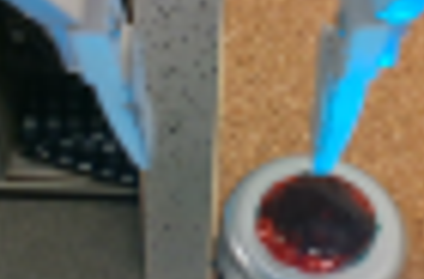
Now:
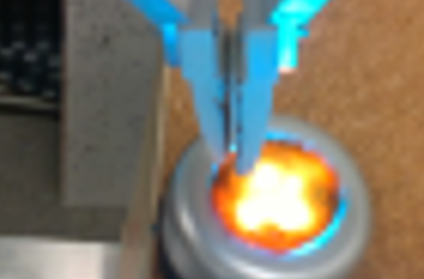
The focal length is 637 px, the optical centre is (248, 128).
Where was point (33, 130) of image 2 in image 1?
[115, 214]
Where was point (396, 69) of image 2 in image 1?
out of view
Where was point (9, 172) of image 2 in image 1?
[94, 257]
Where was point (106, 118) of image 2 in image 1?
[181, 196]
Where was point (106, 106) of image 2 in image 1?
[180, 184]
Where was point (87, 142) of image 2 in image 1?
[166, 221]
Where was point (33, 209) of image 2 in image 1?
out of view
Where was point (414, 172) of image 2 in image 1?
out of view
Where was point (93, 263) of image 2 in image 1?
out of view
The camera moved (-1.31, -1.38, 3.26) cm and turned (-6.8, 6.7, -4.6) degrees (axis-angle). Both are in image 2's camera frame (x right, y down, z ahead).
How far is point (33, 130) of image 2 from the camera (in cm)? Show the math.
Match in image 1: (115, 214)
Lens distortion: small
Corrected for the turn = (115, 214) rotated by (6.8, -6.7, 4.6) degrees = (33, 125)
Parallax in y = 125 - 130 = -5 px, too small to triangulate
Depth by eye ≈ 180.3 cm
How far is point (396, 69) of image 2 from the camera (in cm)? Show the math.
Match in image 1: out of view, so can't triangulate
Depth by eye ≈ 30.0 cm
